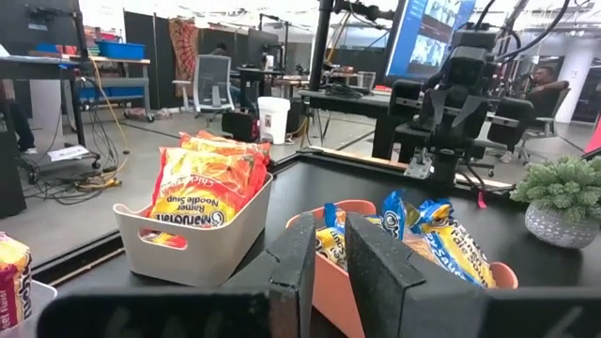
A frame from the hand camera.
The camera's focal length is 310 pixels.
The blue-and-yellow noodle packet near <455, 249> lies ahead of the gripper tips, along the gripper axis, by 13 cm.
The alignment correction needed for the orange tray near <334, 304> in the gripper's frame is 2 cm right and 16 cm down.
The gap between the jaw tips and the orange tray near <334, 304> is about 21 cm.
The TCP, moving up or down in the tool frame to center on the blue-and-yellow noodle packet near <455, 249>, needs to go 10 cm down.
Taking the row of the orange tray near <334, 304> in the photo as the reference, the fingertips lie above it.
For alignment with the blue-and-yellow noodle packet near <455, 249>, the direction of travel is right.
